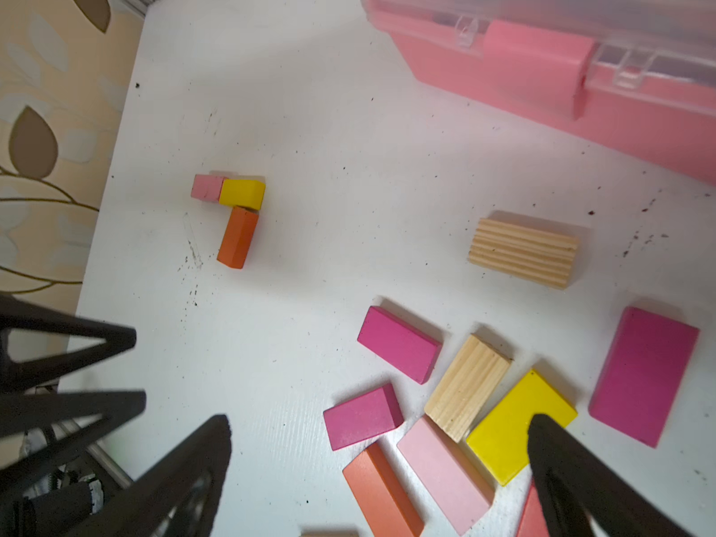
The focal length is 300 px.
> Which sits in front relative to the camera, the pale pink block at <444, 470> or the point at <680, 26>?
the point at <680, 26>
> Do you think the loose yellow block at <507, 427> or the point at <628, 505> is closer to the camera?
the point at <628, 505>
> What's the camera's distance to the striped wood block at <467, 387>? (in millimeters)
around 192mm
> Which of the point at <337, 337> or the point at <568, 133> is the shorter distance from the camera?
the point at <568, 133>
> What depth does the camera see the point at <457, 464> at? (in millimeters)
around 190mm
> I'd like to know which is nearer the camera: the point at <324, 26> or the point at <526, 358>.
the point at <526, 358>
